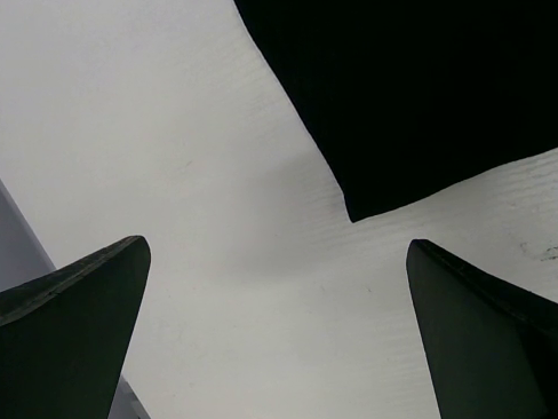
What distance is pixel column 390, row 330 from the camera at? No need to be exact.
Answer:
I'd say 23cm.
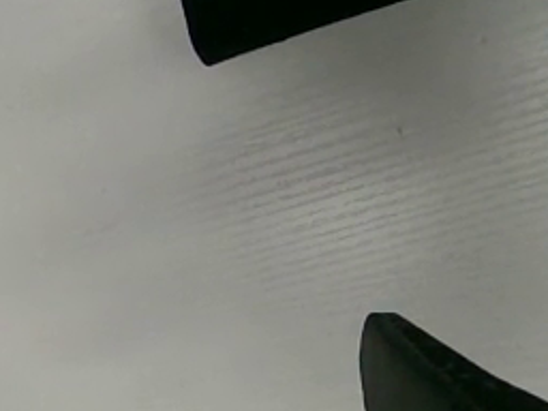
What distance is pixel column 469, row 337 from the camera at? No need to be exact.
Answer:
I'd say 23cm.
